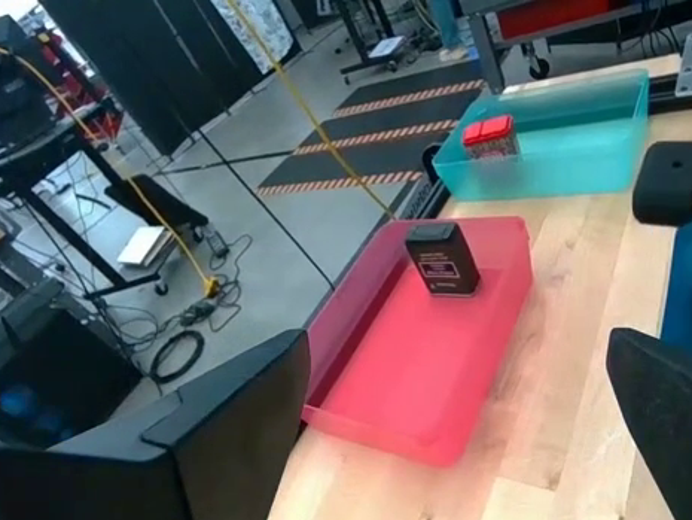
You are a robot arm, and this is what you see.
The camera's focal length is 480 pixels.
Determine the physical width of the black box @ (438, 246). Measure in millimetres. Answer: About 63mm.
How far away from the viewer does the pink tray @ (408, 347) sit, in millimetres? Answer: About 511mm.
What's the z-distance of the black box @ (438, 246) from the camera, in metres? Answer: About 0.499m.
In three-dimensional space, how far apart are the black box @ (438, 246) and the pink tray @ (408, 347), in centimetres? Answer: About 11.1cm.
